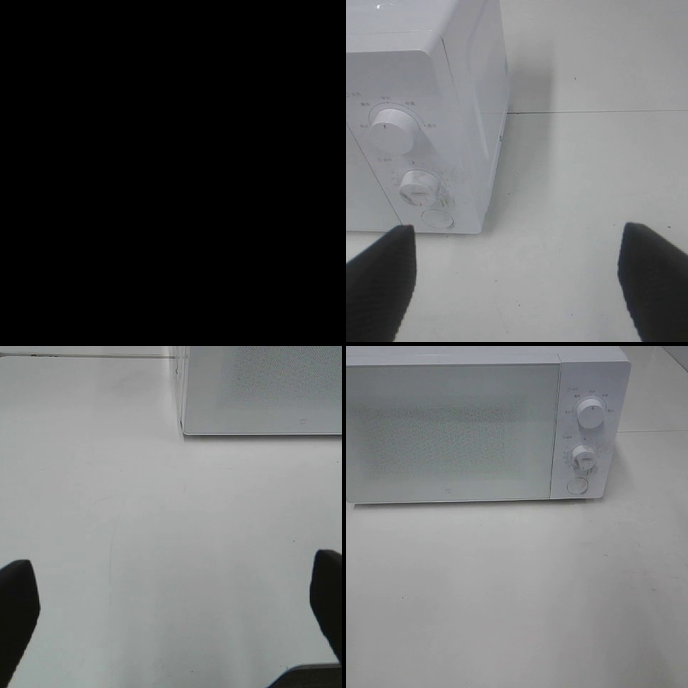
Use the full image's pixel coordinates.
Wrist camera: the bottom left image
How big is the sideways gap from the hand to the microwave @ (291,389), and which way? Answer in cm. Compared with the fingertips, the microwave @ (291,389) sits off to the side by 15.9 centimeters right.
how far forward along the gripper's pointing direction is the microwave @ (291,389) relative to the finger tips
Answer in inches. The microwave @ (291,389) lies ahead of the gripper tips, along the gripper axis, by 15.3 inches.
